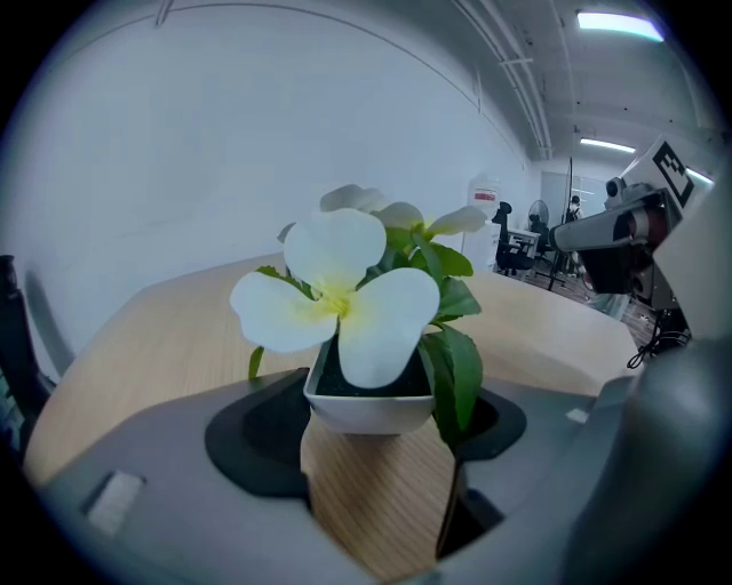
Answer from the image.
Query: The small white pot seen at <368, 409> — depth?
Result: ~8.0 cm
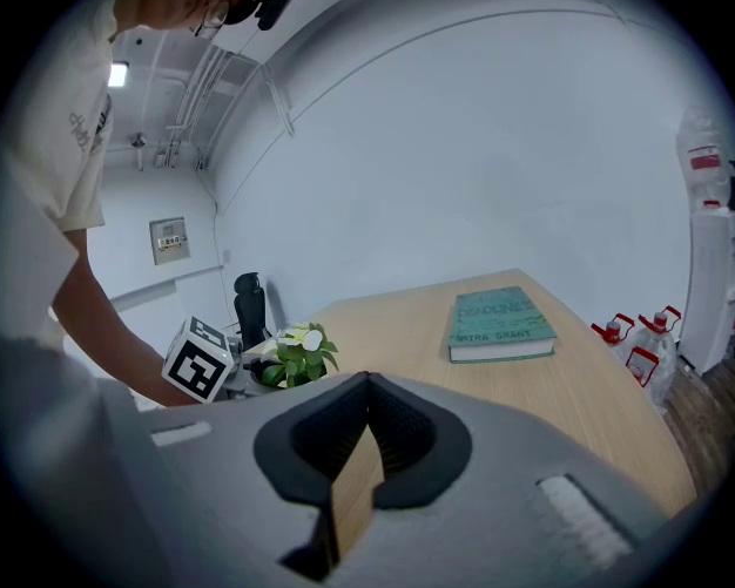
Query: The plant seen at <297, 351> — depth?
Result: ~21.8 cm
